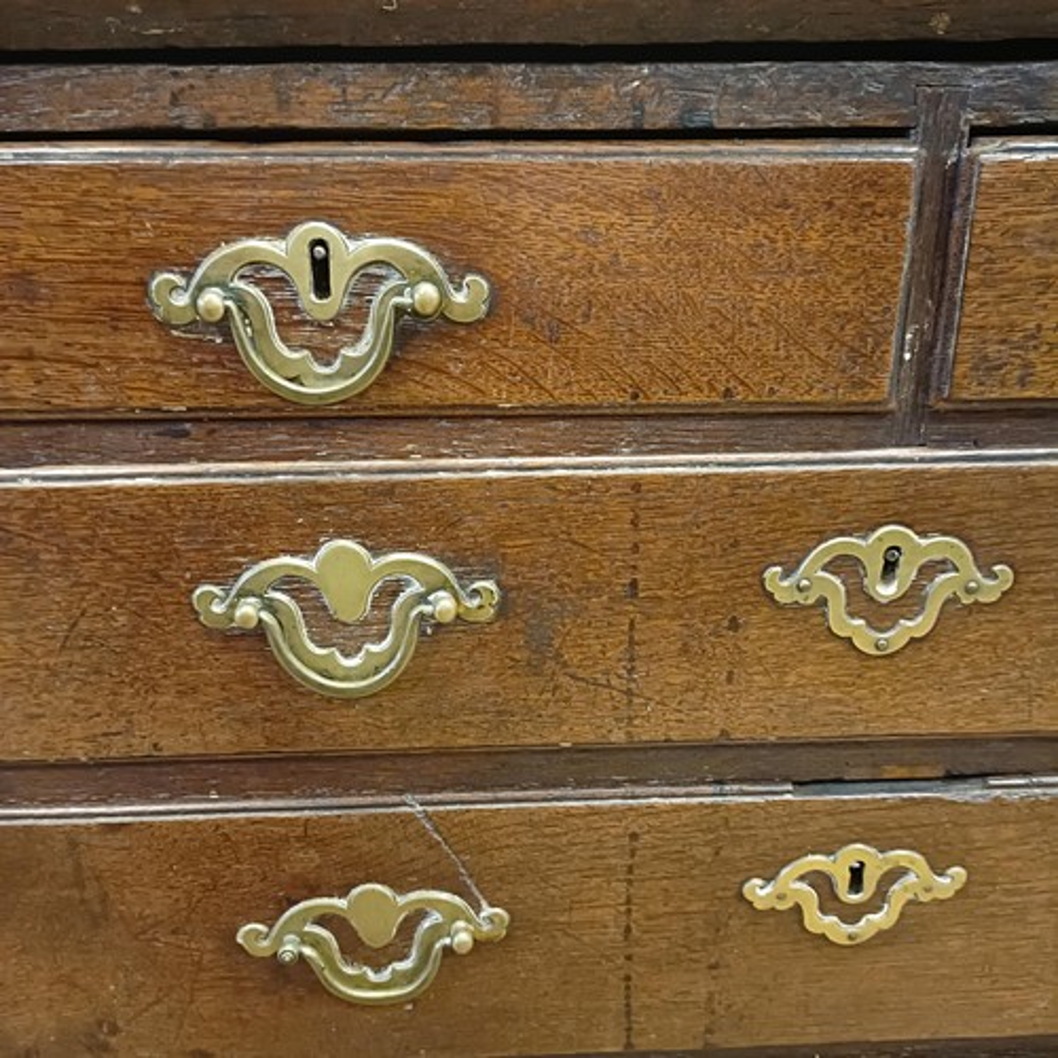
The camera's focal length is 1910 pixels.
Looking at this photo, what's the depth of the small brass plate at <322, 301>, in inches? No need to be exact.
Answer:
Depth: 26in.
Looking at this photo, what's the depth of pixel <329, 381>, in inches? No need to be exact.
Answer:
Depth: 26in.
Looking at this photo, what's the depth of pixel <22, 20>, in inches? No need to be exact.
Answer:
Depth: 25in.
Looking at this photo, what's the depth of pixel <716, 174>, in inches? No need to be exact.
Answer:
Depth: 26in.
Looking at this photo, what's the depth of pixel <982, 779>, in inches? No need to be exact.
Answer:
Depth: 30in.
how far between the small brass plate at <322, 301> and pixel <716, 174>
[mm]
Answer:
142mm or so.
